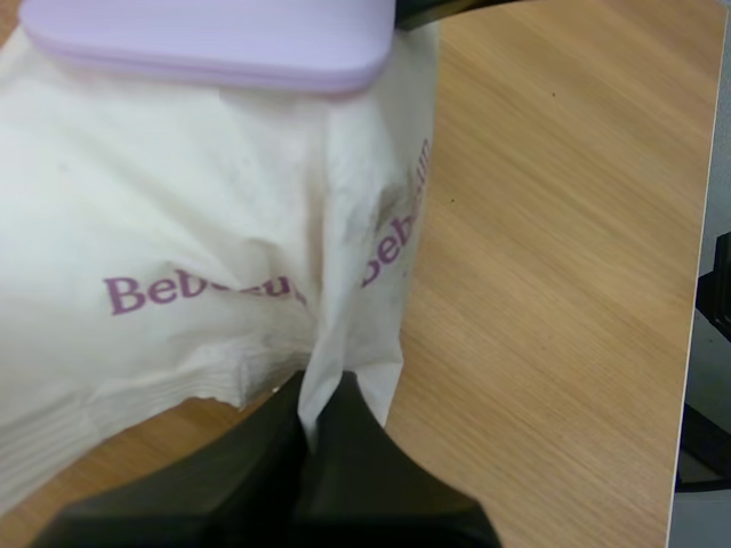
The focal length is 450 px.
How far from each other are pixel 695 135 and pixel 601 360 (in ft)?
0.805

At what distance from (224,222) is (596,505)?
16.7 centimetres

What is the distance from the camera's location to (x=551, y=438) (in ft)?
0.560

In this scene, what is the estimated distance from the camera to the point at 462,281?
19.2 cm

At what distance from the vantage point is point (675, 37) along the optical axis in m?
0.415

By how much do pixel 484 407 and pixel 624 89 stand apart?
29.0cm

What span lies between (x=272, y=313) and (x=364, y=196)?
3.5 cm

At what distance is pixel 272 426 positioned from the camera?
84mm

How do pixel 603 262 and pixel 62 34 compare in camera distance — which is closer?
pixel 62 34

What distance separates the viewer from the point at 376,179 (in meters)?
0.092

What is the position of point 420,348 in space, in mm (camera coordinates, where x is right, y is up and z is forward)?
(18, -29, 170)

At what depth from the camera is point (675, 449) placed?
0.188 metres

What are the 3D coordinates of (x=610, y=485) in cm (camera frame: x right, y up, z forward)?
(9.2, -8.2, 17.0)

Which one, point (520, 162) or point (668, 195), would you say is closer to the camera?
point (520, 162)

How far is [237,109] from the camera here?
0.083 m

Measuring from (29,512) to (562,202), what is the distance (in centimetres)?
25.1

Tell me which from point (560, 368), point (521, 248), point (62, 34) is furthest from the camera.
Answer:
point (521, 248)

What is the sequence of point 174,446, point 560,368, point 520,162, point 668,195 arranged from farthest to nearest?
point 668,195 → point 520,162 → point 560,368 → point 174,446

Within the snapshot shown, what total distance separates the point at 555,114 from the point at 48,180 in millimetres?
279

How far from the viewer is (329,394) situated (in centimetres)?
9.5

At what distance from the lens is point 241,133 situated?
84mm

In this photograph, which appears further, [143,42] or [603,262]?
[603,262]

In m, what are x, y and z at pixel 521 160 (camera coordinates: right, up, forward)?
(0.082, 0.063, 0.247)
